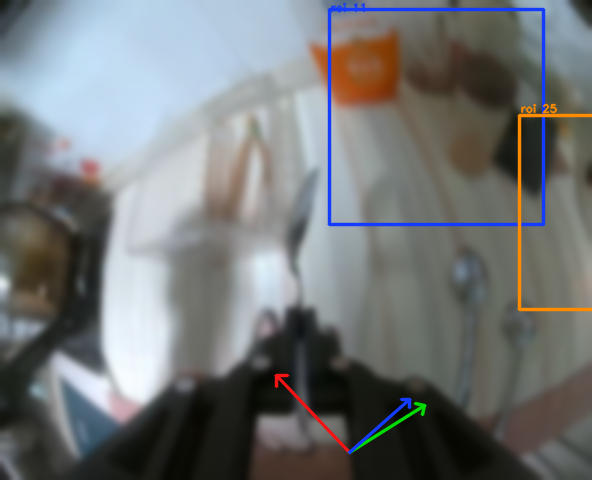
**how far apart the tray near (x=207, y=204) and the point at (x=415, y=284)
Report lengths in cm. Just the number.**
28.3

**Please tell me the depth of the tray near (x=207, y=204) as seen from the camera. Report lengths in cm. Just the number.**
33.1

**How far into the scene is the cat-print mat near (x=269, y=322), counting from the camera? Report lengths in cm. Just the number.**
24.0

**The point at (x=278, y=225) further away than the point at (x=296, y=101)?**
no

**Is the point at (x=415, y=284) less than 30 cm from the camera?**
yes

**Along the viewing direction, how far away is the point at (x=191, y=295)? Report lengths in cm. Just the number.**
29.2

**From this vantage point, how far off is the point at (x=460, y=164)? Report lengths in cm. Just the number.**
21.6

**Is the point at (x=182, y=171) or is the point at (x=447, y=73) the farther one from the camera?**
point at (x=182, y=171)

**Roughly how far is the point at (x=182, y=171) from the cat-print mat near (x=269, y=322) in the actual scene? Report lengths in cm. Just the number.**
30.5

